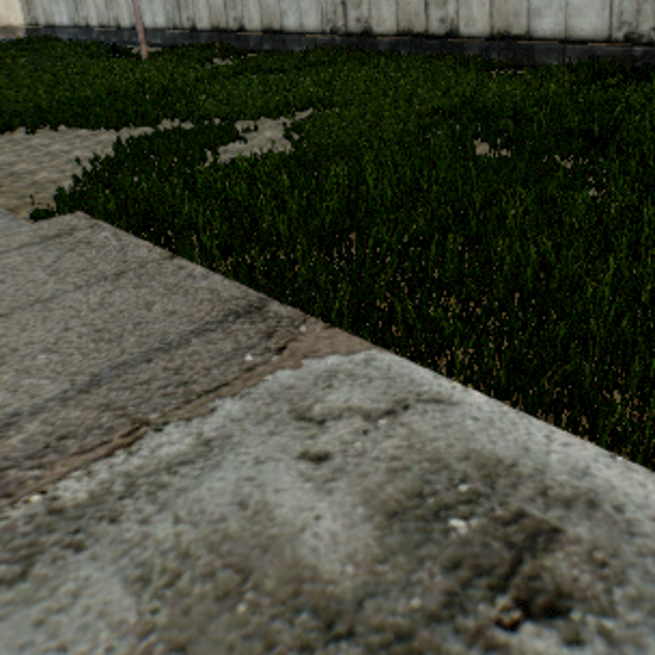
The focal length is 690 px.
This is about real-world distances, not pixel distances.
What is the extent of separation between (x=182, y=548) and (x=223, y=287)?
8.56 ft

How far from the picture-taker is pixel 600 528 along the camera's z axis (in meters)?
3.02

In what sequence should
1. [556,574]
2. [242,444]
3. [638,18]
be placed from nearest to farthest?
[556,574]
[242,444]
[638,18]

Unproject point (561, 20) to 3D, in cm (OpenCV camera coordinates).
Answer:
(615, -804, 1654)

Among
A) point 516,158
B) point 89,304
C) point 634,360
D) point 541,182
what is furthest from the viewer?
point 516,158

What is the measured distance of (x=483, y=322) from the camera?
18.3ft

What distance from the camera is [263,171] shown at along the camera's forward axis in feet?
31.7

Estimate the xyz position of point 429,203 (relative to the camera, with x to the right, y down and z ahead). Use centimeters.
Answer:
(122, -149, 796)

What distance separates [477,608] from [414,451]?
92cm

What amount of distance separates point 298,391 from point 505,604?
1.75m

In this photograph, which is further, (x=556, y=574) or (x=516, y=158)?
(x=516, y=158)

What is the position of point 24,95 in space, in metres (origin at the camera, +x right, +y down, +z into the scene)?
(-7.50, -5.84, 17.06)

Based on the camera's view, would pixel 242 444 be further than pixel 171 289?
No

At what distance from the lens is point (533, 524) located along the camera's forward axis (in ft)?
10.1

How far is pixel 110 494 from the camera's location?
3.58 m

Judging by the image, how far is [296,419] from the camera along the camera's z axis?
393cm

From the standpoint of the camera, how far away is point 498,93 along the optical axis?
13735 mm

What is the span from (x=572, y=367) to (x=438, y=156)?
6.10m

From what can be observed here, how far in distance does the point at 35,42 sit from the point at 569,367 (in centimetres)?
4129

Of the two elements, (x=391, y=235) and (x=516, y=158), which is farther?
(x=516, y=158)

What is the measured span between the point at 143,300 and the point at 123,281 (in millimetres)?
474

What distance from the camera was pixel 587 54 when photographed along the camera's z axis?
16.4 meters

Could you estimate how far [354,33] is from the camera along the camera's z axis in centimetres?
2224
